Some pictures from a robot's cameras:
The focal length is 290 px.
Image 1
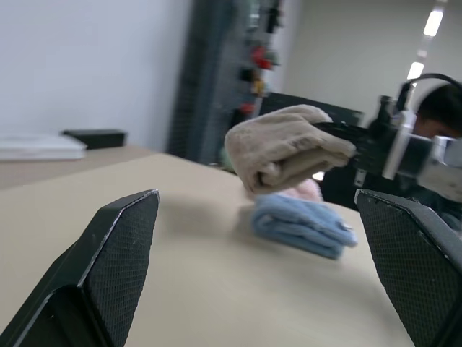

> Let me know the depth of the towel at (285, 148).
Its depth is about 13.2 inches.
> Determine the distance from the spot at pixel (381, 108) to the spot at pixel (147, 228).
Estimated: 12.9 inches.
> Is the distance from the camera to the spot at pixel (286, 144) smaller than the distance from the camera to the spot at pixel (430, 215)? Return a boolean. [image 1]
False
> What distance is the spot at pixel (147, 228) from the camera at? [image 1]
Somewhere near 3.6 inches.
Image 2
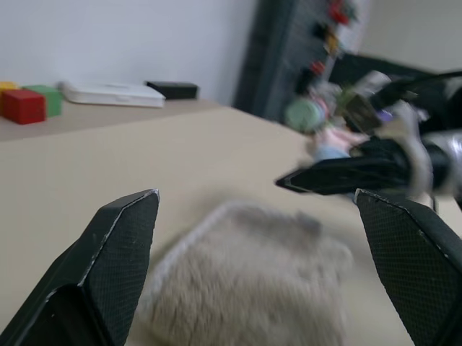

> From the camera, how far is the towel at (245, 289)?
I'd estimate 6.0 inches.
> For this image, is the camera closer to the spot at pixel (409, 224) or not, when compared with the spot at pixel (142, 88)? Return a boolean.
True
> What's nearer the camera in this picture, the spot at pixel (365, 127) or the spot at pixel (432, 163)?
The spot at pixel (432, 163) is nearer.
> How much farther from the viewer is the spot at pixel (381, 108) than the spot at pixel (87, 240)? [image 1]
It's 10.4 inches deeper.
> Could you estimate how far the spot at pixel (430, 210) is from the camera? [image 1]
2.9 inches.
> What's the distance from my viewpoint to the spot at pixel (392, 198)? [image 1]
3.2 inches.
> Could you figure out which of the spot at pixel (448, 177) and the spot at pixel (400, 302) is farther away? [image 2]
The farther one is the spot at pixel (448, 177).
